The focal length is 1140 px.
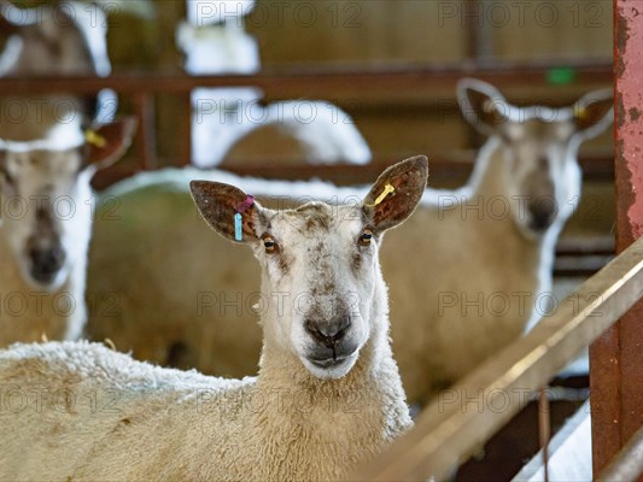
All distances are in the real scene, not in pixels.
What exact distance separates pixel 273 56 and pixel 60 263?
6.75 m

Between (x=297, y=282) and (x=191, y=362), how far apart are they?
9.04 ft

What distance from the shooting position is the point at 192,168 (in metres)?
6.45

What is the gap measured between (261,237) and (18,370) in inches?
37.5

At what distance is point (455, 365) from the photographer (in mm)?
5441

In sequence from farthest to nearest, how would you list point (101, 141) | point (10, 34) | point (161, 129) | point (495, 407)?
1. point (161, 129)
2. point (10, 34)
3. point (101, 141)
4. point (495, 407)

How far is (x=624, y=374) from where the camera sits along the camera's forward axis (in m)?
2.88

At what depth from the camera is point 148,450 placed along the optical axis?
302 cm

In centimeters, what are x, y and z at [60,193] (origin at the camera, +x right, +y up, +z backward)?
(-113, 21, -497)

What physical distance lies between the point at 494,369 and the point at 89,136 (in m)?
3.85

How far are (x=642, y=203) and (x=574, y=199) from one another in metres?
3.15

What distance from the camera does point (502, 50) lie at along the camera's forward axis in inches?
420

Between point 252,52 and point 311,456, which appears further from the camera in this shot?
point 252,52

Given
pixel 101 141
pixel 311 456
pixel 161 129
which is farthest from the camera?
pixel 161 129

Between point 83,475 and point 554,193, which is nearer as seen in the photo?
point 83,475

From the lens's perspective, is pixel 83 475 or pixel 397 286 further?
pixel 397 286

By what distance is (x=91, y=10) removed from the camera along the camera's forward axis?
10.3 meters

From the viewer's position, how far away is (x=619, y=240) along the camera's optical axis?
2905 millimetres

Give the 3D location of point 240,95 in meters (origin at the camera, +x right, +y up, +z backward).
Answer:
(-0.80, 1.44, -11.31)

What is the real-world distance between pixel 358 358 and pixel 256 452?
0.35m

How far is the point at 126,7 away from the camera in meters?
10.8

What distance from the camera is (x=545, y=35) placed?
10.6 meters

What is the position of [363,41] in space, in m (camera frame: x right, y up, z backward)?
(0.40, 1.91, -10.97)
